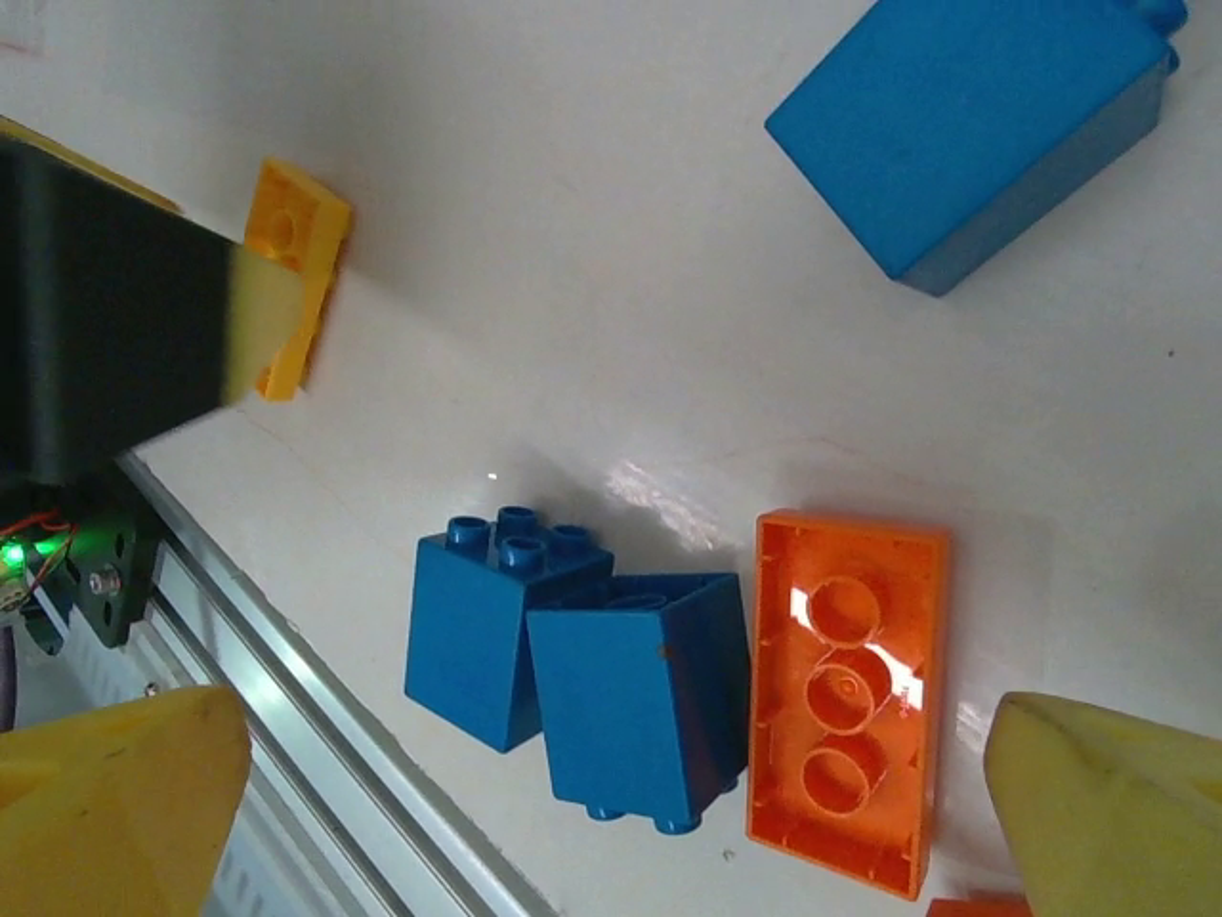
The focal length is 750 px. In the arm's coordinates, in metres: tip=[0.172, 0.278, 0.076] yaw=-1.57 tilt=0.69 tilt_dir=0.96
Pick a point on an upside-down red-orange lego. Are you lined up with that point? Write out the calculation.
Upside-down red-orange lego: pixel (844, 700)
Going straight down, the gripper lands at: (775, 622)
Offset right in the image ≈ 0.012 m
Offset up in the image ≈ -0.013 m
Image right, in the arm's axes = (cos(yaw), sin(yaw)) = (cos(-1.57), sin(-1.57)) = (0.001, -1.000)
Image up, in the arm's axes = (-sin(yaw), cos(yaw)) = (1.000, 0.001)
Move = offset right * image right + offset up * image up = 0.012 * (0.001, -1.000) + (-0.013) * (1.000, 0.001) = (-0.013, -0.012) m
Goal = tip + move = (0.172, 0.278) + (-0.013, -0.012) = (0.159, 0.266) m
Length of the move = sqrt((-0.013)^2 + (-0.012)^2) = 0.018 m
Lined up (within 0.02 m)? 0.018 < 0.02, so yes
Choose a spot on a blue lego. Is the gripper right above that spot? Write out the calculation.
Blue lego: pixel (972, 127)
Going straight down, the gripper lands at: (775, 622)
Offset right in the image ≈ 0.032 m
Offset up in the image ≈ 0.076 m
Image right, in the arm's axes = (cos(yaw), sin(yaw)) = (cos(-1.57), sin(-1.57)) = (0.001, -1.000)
Image up, in the arm's axes = (-sin(yaw), cos(yaw)) = (1.000, 0.001)
Move = offset right * image right + offset up * image up = 0.032 * (0.001, -1.000) + 0.076 * (1.000, 0.001) = (0.076, -0.032) m
Goal = tip + move = (0.172, 0.278) + (0.076, -0.032) = (0.248, 0.246) m
Length of the move = sqrt(0.076^2 + (-0.032)^2) = 0.082 m
Lined up (within 0.02 m)? 0.082 >= 0.02, so no
